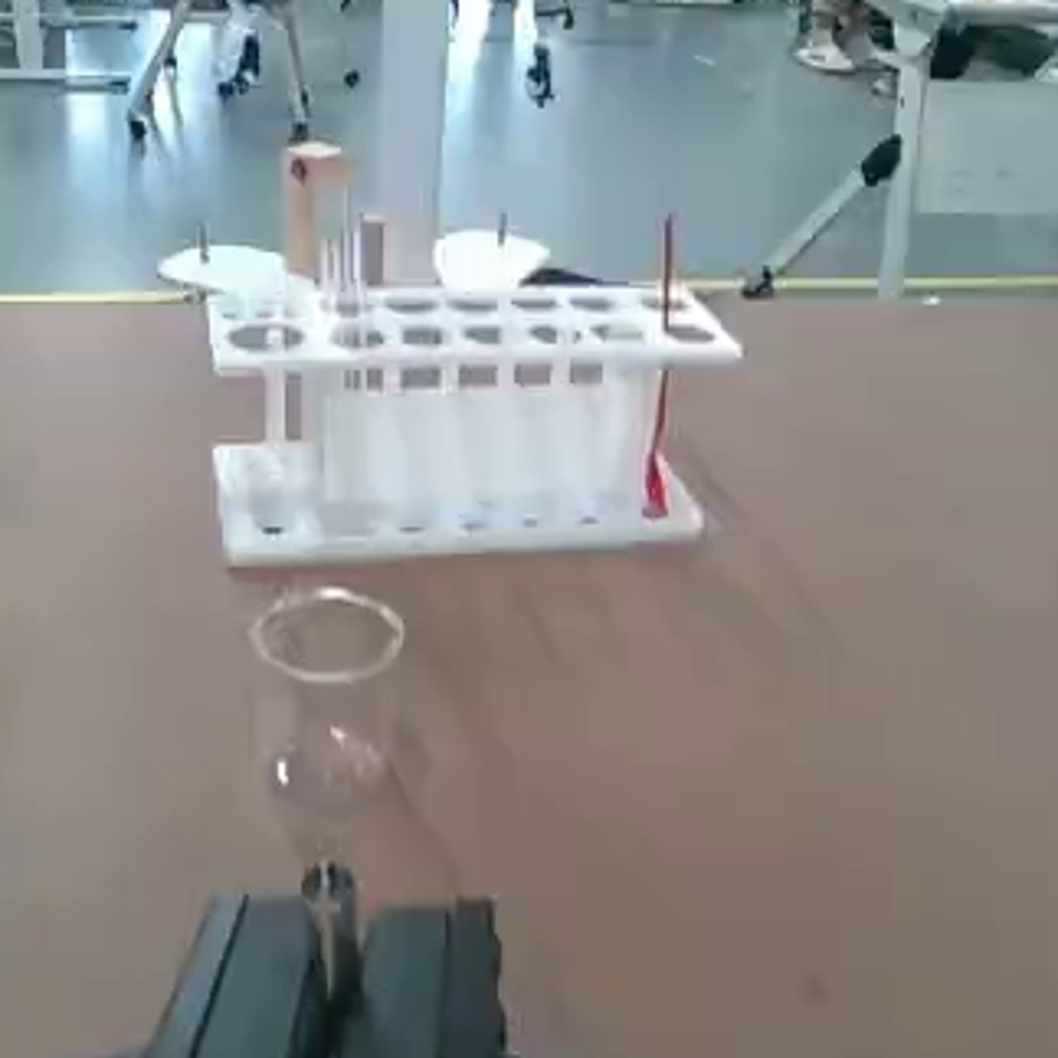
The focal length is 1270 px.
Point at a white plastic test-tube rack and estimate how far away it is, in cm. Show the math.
Position in the image: (437, 420)
Edge pixels: (471, 291), (482, 550)
Size in pixels = √((482 - 471)² + (550 - 291)²) = 259 px
Real size ≈ 11.6 cm
Depth = focal length × real size / size in pixels = 1270 × 11.6 / 259 = 56.9 cm
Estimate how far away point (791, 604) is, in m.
0.552
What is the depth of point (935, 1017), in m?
0.373
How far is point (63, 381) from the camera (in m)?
0.687
